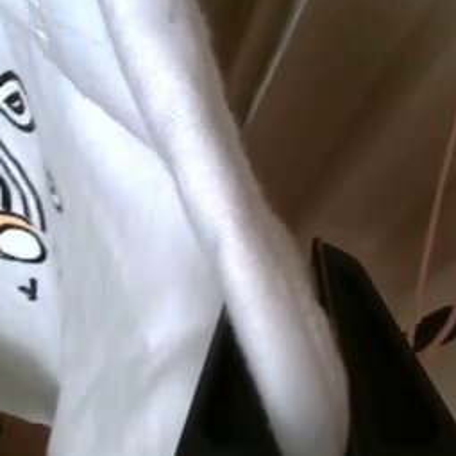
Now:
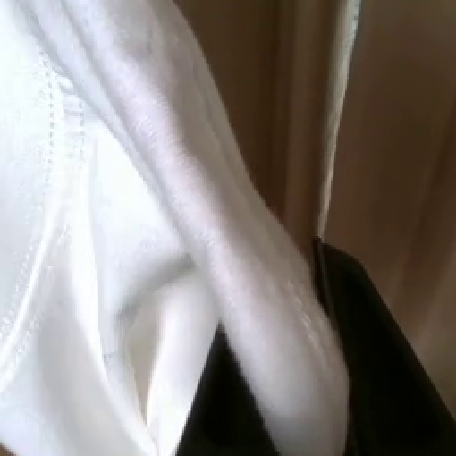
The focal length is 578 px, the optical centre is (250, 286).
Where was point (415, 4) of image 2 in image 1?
out of view
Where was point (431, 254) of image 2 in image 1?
[346, 157]
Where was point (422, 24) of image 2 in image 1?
out of view
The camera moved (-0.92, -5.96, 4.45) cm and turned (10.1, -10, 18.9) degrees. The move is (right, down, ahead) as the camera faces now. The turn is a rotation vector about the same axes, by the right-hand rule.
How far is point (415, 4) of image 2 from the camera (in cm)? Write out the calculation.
Same point in image 1: out of view, so can't triangulate
Depth ≈ 55.7 cm
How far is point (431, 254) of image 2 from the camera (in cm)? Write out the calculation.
Same point in image 1: (346, 157)
Lens distortion: small
Corrected for the turn = (346, 157) rotated by (-10.1, 10, -18.9) degrees = (416, 216)
Disparity in y = 216 - 254 = -38 px
Pixels from centre = 216 - 286 = -70 px
Depth = (focal length × move down - pixels from centre × move ahead) / disparity = (578 × (-5.96) - (-70) × 4.45) / (-38) = (-3444.88 - (-311.5)) / (-38) = -3133.38 / (-38) = 82.5 cm
